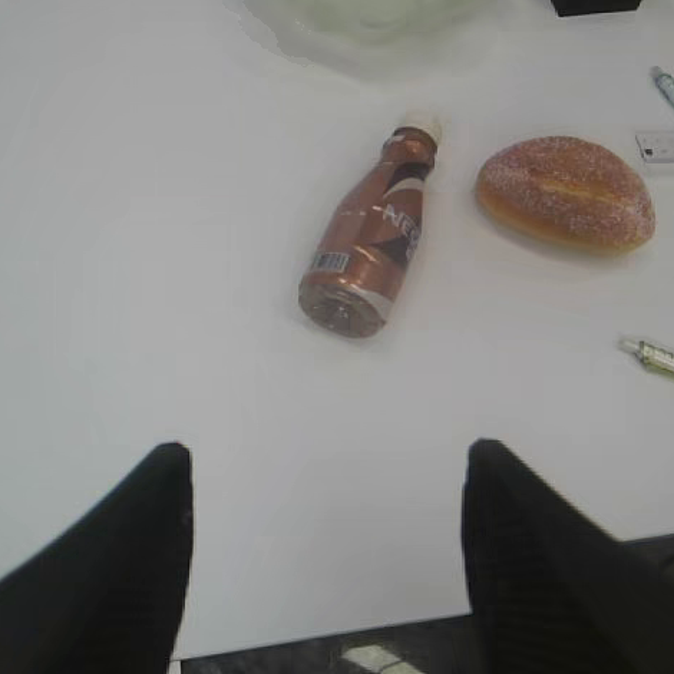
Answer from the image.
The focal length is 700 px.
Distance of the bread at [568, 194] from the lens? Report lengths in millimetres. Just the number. 442
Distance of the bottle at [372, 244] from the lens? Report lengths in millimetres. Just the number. 417
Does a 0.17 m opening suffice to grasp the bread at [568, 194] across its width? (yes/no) Yes.
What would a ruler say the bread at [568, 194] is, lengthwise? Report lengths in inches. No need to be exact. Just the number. 5
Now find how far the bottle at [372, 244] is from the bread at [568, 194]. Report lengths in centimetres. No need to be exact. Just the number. 13
